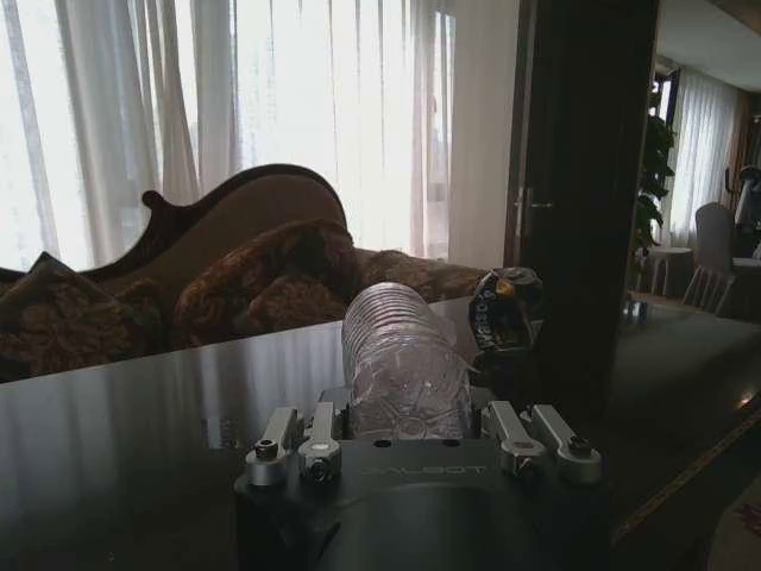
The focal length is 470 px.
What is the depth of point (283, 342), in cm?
57.8
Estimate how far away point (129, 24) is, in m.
1.964
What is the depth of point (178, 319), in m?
1.456
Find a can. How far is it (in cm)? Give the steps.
Position in the image: (503, 309)
Edges: (506, 268), (506, 352)
Span in pixels = 352 - 268 = 84 px
Actual span ≈ 9.8 cm
Depth = focal length * actual span / span in pixels = 470 * 9.8 / 84 = 54.8 cm
